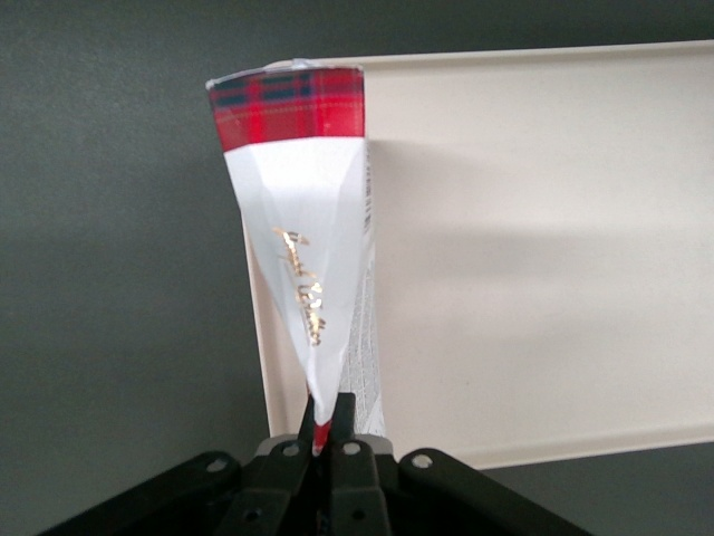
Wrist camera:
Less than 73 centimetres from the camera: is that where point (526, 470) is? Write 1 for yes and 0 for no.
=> 1
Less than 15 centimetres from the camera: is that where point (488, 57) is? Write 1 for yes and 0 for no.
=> 0
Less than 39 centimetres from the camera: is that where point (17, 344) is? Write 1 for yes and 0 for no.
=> 1
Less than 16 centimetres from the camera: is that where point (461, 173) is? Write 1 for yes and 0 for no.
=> 0
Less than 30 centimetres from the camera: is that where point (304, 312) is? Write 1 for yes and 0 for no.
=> 1
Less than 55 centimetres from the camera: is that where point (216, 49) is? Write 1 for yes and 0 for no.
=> 1
